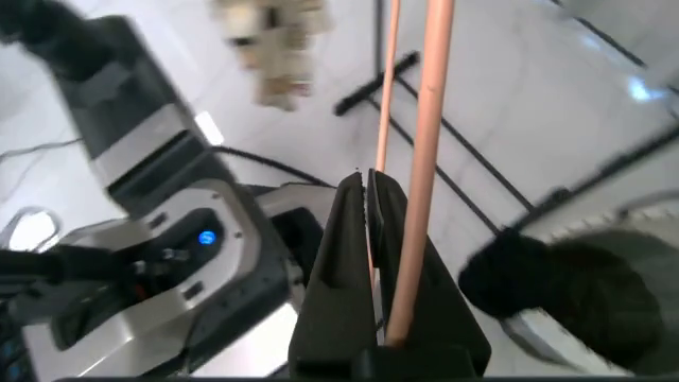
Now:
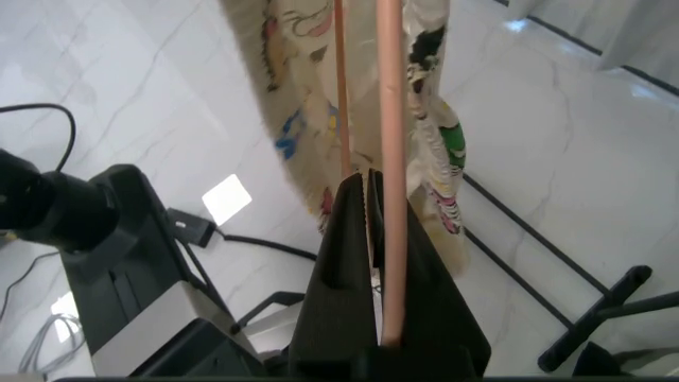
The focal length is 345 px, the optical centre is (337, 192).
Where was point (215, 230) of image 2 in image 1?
hidden
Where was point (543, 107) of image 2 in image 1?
[502, 48]
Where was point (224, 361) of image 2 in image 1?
[204, 167]
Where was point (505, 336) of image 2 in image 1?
[443, 239]
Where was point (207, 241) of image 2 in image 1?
hidden
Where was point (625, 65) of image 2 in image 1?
[578, 16]
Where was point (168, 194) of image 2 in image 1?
hidden
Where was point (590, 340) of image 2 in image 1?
hidden
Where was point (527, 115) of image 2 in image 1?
[487, 53]
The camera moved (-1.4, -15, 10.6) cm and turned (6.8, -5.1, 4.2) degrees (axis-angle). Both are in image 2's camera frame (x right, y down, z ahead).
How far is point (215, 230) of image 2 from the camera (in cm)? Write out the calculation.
In image 1: hidden, so can't triangulate
Depth ~ 125.9 cm
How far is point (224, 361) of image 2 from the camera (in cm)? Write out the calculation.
In image 1: (204, 167)
Lens distortion: small
Without the rotation = (204, 167) rotated by (-6.8, 5.1, -4.2) degrees = (238, 217)
Disparity in y = 217 - 361 = -144 px
Pixels from centre = 217 - 192 = 25 px
Depth = (focal length * move down - pixels from centre * move ahead) / disparity = (345 * (-15) - 25 * 10.6) / (-144) = (-5175 - 265) / (-144) = -5440 / (-144) = 37.8 cm
